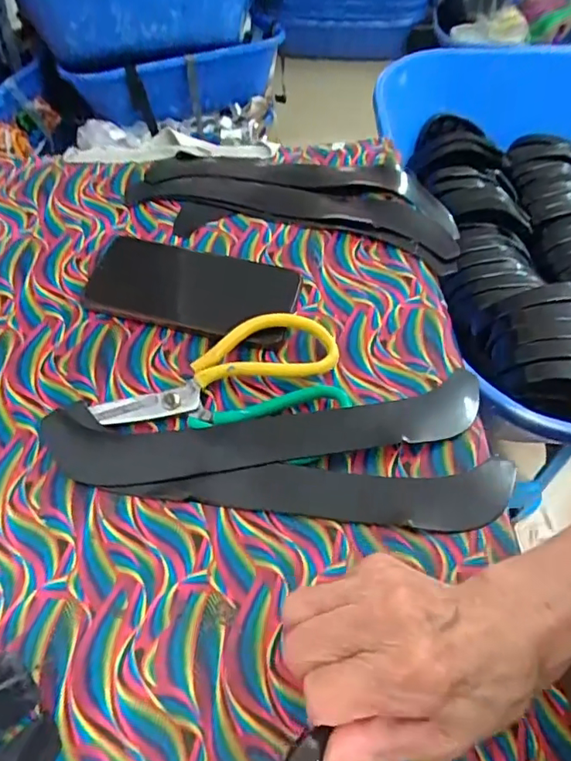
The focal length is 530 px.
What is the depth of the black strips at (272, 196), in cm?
48.8
